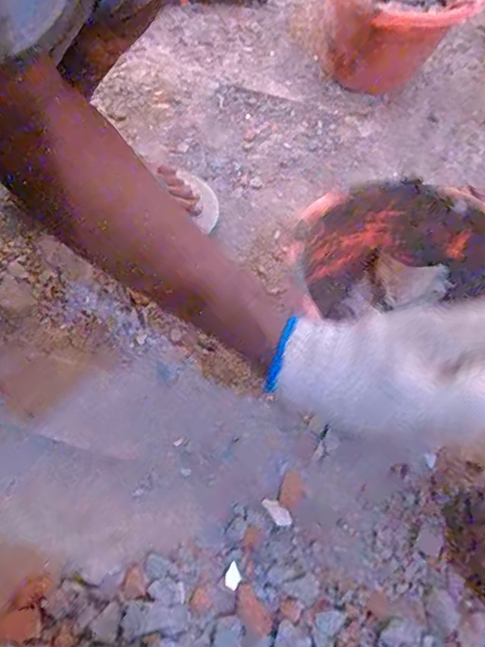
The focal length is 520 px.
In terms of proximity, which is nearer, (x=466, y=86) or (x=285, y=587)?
(x=285, y=587)

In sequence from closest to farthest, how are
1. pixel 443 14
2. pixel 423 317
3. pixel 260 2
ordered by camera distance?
pixel 423 317, pixel 443 14, pixel 260 2

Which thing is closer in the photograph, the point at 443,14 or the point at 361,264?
the point at 361,264

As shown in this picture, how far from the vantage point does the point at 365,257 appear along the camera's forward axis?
0.584 metres

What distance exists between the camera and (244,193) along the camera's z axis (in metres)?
0.704

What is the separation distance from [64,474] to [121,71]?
22.79 inches

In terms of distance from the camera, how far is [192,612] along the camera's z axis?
478mm

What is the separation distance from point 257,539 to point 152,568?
0.101 m

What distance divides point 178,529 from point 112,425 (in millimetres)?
120

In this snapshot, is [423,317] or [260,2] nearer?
[423,317]

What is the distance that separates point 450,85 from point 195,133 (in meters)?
0.481

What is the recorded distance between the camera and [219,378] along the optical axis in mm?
581

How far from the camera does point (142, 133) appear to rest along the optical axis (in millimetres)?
726

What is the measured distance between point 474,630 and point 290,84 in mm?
726

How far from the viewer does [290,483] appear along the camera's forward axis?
1.780 ft

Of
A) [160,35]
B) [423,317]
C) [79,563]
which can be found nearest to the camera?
[423,317]

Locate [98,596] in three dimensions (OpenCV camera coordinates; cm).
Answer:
(-12.8, 23.6, 47.1)

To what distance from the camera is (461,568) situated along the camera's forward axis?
1.574 ft

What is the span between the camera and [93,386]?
55.4cm

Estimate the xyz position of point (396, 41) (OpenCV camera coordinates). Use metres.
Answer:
(0.222, -0.410, 0.738)

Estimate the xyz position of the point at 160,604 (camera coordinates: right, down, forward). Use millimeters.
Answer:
(-74, 243, 476)

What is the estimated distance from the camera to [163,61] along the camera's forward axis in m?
0.778

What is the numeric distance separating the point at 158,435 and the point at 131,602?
5.81 inches
